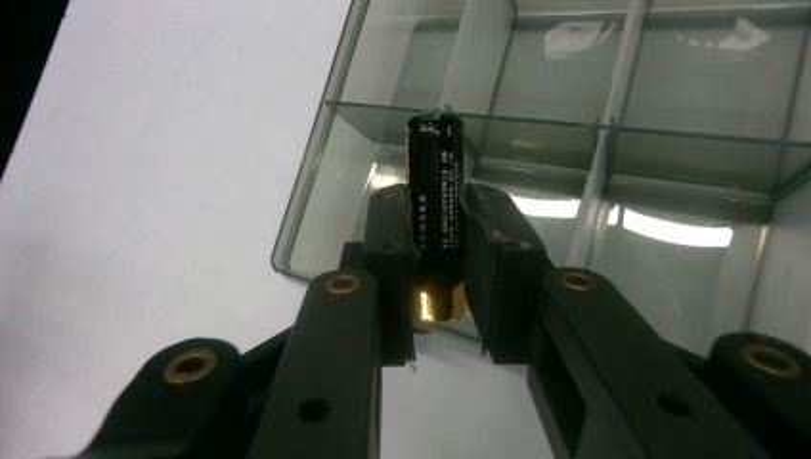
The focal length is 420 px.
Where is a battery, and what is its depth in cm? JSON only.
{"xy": [435, 178], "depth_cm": 10.0}
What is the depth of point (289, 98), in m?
0.218
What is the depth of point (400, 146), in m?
0.179
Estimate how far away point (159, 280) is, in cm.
23.4
